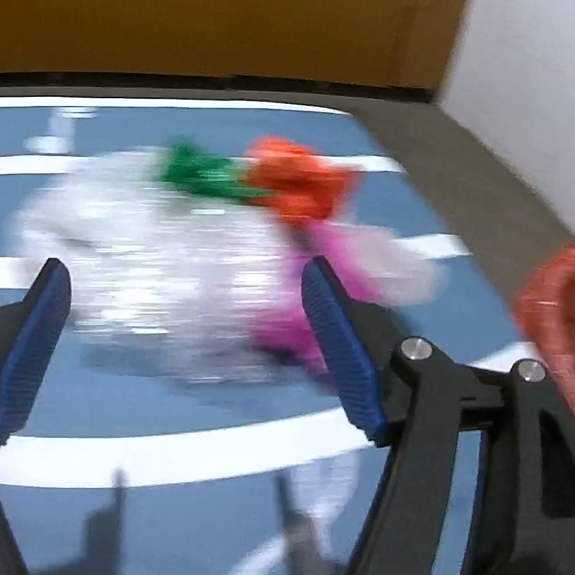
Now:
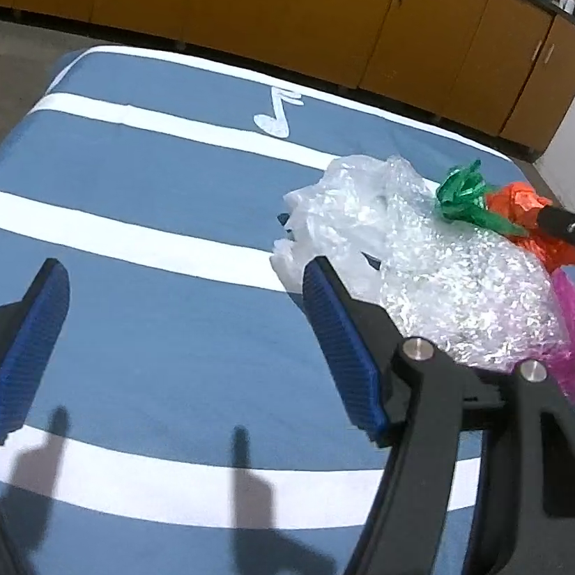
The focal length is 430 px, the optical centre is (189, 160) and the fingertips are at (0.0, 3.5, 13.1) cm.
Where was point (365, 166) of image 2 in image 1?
[113, 163]
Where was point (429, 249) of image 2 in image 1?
[151, 229]
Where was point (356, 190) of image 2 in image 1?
[86, 188]
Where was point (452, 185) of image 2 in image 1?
[167, 161]
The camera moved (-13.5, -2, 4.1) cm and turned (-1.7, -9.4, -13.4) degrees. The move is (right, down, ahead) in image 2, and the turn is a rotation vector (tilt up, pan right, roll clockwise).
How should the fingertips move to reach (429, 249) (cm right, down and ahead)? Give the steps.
Same point in image 1: (151, 229)
Lens distortion: too large to triangulate
Estimated depth ≈ 22.6 cm
Right of the camera ≈ 14.5 cm
Down from the camera ≈ 5.4 cm
From the fingertips = (right, down, depth) − fingertips = (14.5, 5.4, 22.6) − (0.0, 3.5, 13.1) = (14.5, 1.9, 9.5) cm
Between the fingers? no
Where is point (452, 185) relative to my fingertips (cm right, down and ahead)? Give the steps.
Same point in image 1: (167, 161)
Lens distortion: too large to triangulate
Estimated depth ≈ 23.8 cm
Right of the camera ≈ 16.9 cm
Down from the camera ≈ 1.6 cm
From the fingertips = (right, down, depth) − fingertips = (16.9, 1.6, 23.8) − (0.0, 3.5, 13.1) = (16.9, -1.9, 10.7) cm
Between the fingers? no
